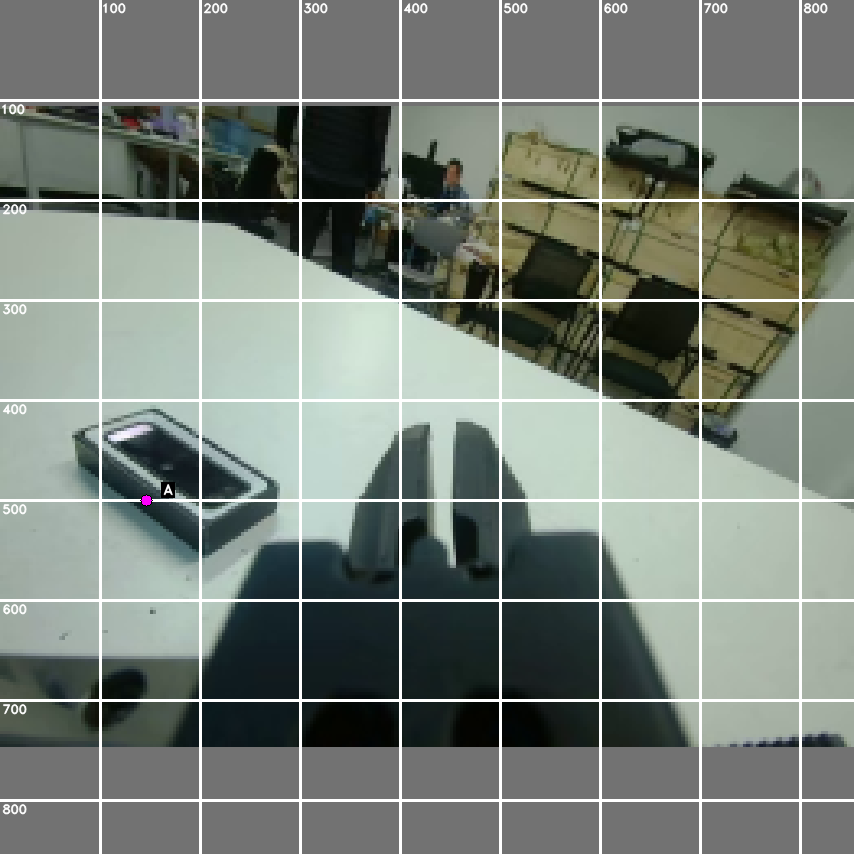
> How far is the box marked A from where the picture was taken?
The camera's distance to the box marked A comes out to 21.0 cm.
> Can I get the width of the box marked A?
To grasp the box marked A, the gripper must open about 5.5 cm.
